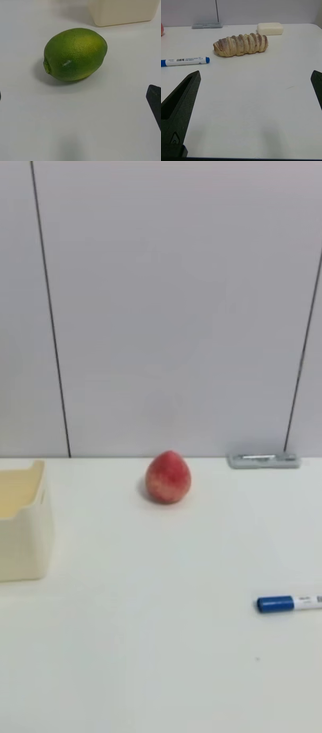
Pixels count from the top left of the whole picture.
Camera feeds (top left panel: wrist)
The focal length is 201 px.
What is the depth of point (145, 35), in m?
0.342
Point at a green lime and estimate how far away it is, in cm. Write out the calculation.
Location: (75, 54)
Edges: (43, 54), (105, 54)
Size in pixels = 105 − 43 = 62 px
True size ≈ 8.3 cm
Depth = focal length × true size / size in pixels = 201 × 8.3 / 62 = 26.9 cm
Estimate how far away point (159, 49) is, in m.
0.320
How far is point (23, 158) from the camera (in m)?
0.231
